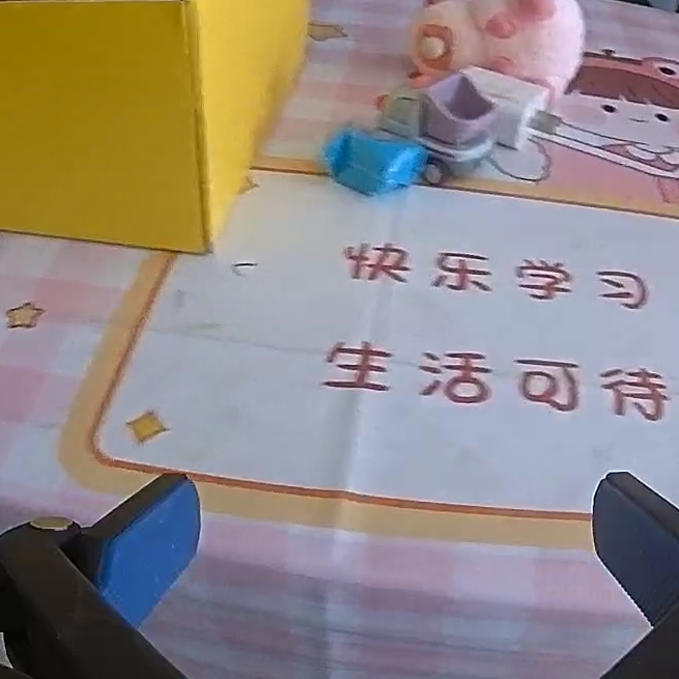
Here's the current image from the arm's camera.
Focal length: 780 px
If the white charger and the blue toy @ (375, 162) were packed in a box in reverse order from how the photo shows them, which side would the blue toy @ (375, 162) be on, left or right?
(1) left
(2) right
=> 2
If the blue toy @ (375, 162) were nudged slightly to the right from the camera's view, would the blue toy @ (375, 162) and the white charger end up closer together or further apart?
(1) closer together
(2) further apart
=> 1
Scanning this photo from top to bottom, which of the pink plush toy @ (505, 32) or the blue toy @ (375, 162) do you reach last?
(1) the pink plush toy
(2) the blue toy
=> 2
